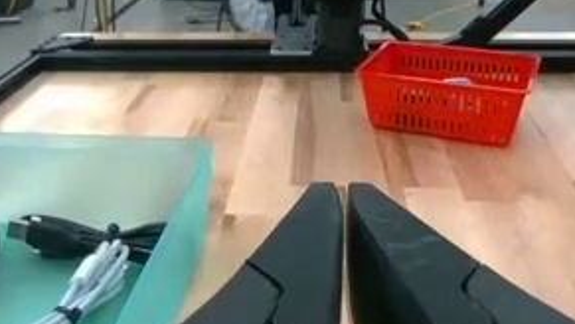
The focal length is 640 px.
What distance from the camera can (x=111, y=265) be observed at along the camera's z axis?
43.6cm

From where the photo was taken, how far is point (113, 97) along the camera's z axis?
780 millimetres

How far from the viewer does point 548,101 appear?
0.74 meters

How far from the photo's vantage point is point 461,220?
1.700 ft

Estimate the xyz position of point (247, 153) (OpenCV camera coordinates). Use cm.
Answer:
(-3.9, -1.0, 63.4)

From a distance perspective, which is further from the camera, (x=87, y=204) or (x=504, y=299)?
(x=87, y=204)

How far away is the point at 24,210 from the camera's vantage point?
20.46 inches

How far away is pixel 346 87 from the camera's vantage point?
789 mm

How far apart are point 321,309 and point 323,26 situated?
29.00 inches

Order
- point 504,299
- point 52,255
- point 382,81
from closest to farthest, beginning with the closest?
point 504,299
point 52,255
point 382,81

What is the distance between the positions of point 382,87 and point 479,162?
4.92 inches

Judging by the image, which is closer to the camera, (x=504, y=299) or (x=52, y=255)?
(x=504, y=299)

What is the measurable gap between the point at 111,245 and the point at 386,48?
398 millimetres

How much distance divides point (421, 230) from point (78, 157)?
46.7cm

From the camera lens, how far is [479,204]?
0.54 m

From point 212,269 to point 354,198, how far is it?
37.7cm

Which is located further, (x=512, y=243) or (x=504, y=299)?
(x=512, y=243)

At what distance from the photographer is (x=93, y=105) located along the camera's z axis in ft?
2.50

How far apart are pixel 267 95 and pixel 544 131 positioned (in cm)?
31.5

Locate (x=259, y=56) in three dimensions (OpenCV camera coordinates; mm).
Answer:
(-38, -143, 853)

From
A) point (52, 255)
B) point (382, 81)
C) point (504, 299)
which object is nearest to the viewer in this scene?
point (504, 299)

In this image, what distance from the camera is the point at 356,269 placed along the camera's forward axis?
0.09 meters

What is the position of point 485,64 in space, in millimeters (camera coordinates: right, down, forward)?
(219, -109, 702)
